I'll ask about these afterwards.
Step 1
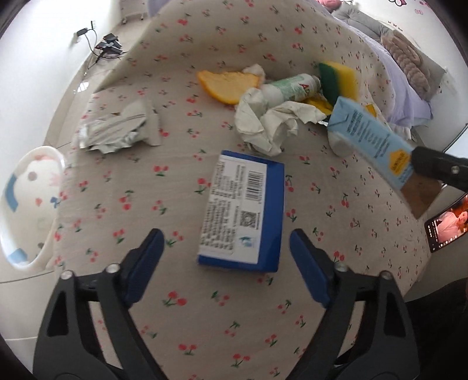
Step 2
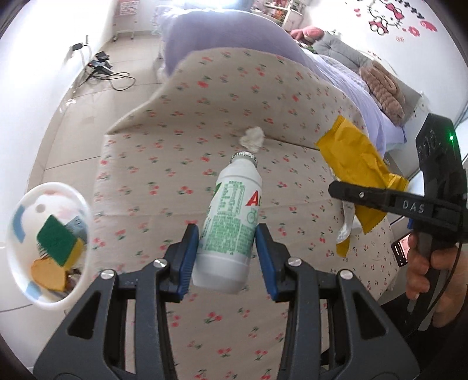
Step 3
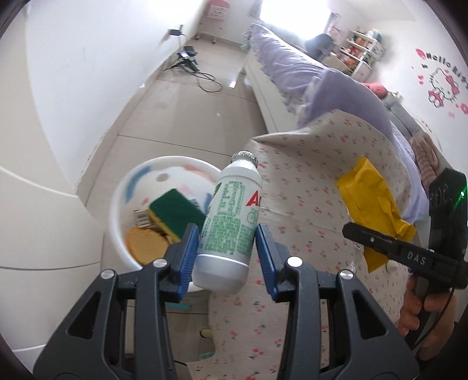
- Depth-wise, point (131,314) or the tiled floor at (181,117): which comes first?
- Point (131,314) is the nearer one.
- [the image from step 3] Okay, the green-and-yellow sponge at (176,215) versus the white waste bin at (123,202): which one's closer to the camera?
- That's the white waste bin.
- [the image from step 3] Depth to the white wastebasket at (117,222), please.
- The white wastebasket at (117,222) sits about 18.3 cm away.
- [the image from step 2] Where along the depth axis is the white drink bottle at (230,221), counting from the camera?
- 11.4 cm or so.
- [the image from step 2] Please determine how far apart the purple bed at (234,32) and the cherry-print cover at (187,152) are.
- approx 20.8 cm
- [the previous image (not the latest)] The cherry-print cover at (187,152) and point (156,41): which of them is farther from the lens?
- Point (156,41), I'd say.
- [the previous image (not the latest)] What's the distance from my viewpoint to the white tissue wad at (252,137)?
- Close to 29.3 cm.
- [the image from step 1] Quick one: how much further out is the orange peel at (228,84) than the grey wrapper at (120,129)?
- The orange peel at (228,84) is farther by 4.9 cm.
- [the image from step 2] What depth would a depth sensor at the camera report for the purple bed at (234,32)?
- Close to 20.3 cm.
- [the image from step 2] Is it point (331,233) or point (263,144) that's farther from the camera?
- Point (263,144), I'd say.
